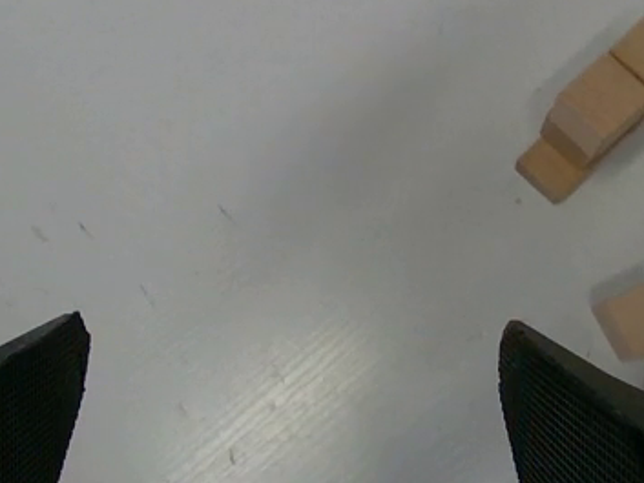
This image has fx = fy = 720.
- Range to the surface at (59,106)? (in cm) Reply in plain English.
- Relative to the camera, the surface at (59,106) sits at a depth of 44.3 centimetres.
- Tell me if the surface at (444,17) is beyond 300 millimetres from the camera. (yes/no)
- Yes
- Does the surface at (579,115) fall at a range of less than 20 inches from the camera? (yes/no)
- Yes
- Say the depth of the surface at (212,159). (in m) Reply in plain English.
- Looking through the camera, the surface at (212,159) is about 0.420 metres away.
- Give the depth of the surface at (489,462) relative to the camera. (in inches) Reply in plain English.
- The surface at (489,462) lies at roughly 14.2 inches from the camera.
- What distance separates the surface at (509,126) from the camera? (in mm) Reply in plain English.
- The surface at (509,126) lies at roughly 396 millimetres from the camera.
